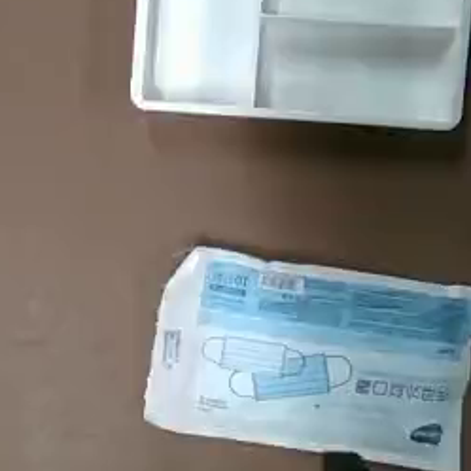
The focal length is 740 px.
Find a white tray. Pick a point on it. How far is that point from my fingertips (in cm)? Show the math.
Where the fingertips would meet: at (110, 462), depth ~ 15.6 cm
White tray: at (273, 16), depth ~ 53.8 cm
Ahead = object depth - fingertip depth = 53.8 - 15.6 = 38.2 cm
Right of the fingertips ~ 10.0 cm
Down from the fingertips ~ -20.4 cm
Straight-line distance = sqrt(ahead**2 + right**2 + down**2) = sqrt(38.2**2 + 10.0**2 + (-20.4)**2) = 44.4 cm
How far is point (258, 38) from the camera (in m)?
0.543
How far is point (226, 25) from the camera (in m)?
0.551
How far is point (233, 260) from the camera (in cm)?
54.8
